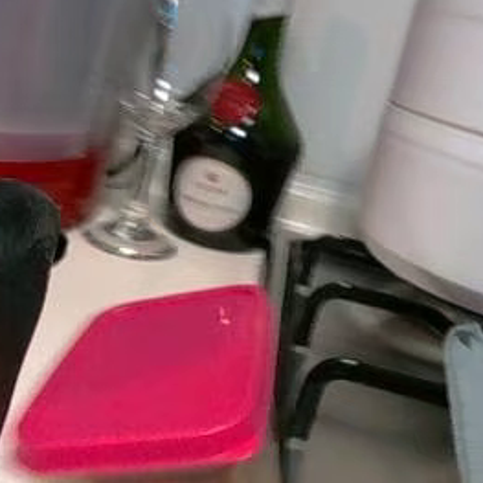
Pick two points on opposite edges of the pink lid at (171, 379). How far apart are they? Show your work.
Real span ≈ 6.4 cm
Endpoints: (41, 390), (272, 372)
Span in pixels = √((272 - 41)² + (390 - 372)²) = 232 px
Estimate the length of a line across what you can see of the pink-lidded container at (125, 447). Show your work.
Real span ≈ 6.2 cm
Endpoints: (17, 452), (272, 442)
Span in pixels = √((272 - 17)² + (452 - 442)²) = 255 px
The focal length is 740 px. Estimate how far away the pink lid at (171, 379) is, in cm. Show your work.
Depth = focal length · real span / span in pixels = 740 · 6.4 / 232 = 20.4 cm
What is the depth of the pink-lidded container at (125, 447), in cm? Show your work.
Depth = focal length · real span / span in pixels = 740 · 6.2 / 255 = 18.0 cm
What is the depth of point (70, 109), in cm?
48.5
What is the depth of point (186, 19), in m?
0.564
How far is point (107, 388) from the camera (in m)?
0.198
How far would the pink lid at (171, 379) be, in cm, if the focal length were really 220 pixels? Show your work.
Depth = focal length · real span / span in pixels = 220 · 6.4 / 232 = 6.1 cm
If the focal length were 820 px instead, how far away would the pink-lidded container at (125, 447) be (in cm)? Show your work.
Depth = focal length · real span / span in pixels = 820 · 6.2 / 255 = 19.9 cm
